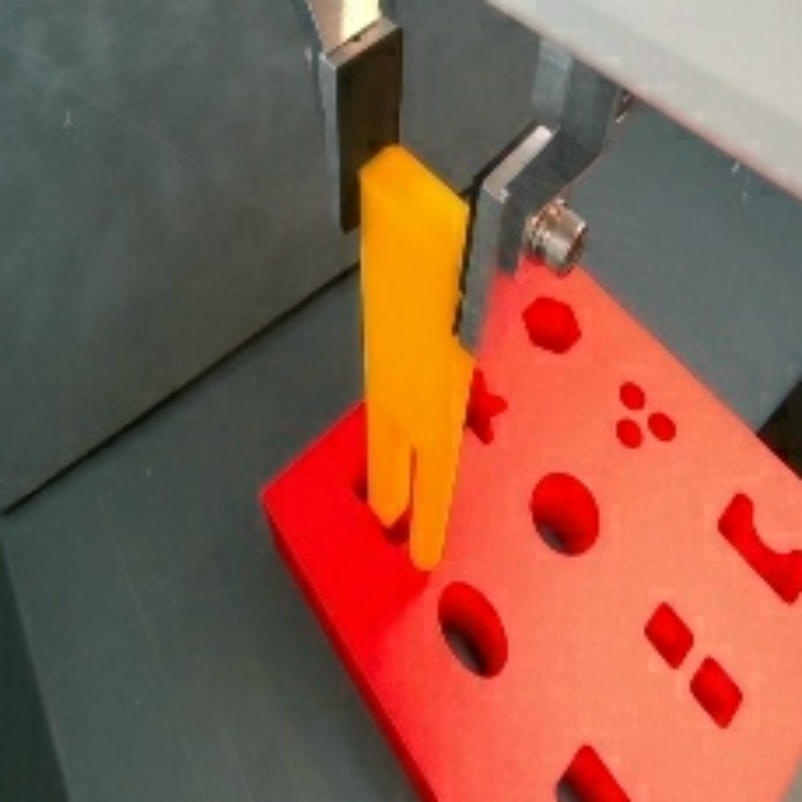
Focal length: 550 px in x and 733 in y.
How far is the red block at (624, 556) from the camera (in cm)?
27.0
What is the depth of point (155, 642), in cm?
30.0
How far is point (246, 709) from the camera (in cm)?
28.6
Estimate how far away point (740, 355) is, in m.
0.394
